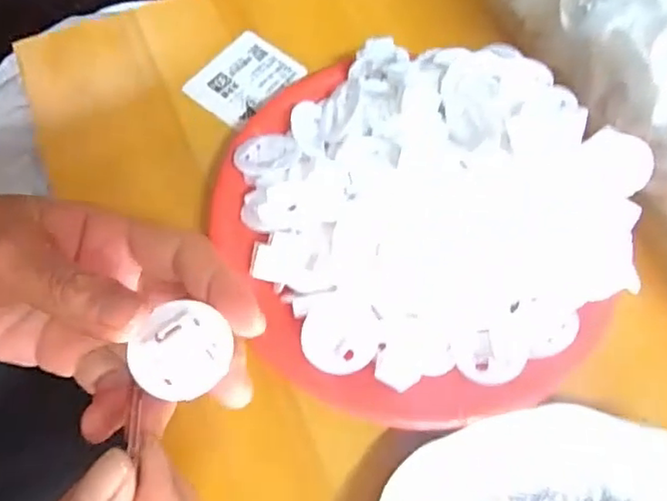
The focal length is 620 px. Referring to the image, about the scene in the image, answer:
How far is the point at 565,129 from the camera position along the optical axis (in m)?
0.293

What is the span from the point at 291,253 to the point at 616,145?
0.526ft

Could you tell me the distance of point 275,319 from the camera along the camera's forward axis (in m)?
0.284

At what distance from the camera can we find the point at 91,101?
0.370 m

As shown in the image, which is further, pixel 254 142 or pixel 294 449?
pixel 254 142

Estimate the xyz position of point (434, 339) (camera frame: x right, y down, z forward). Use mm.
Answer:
(47, 42, 291)

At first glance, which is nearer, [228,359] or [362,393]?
[228,359]

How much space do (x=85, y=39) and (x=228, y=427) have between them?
9.72 inches

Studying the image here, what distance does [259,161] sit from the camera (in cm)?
30.5

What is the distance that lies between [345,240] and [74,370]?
0.130 m

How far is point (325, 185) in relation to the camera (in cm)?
29.5

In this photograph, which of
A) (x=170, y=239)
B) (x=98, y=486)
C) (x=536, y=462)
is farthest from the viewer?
(x=536, y=462)

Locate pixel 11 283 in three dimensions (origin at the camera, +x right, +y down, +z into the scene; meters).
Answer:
(-0.107, 0.011, 0.205)

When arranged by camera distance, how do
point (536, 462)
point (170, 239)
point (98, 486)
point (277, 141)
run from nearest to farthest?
point (98, 486) → point (170, 239) → point (536, 462) → point (277, 141)

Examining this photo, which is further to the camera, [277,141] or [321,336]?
[277,141]

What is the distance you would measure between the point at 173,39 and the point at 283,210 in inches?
6.37

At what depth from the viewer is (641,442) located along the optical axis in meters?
0.264

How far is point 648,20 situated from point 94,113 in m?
0.300

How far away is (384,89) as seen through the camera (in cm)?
31.4

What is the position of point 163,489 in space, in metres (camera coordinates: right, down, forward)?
(-0.047, 0.066, 0.171)

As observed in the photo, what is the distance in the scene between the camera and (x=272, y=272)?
11.18 inches

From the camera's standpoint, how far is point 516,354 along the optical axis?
0.924 ft

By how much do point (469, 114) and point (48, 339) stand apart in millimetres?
207
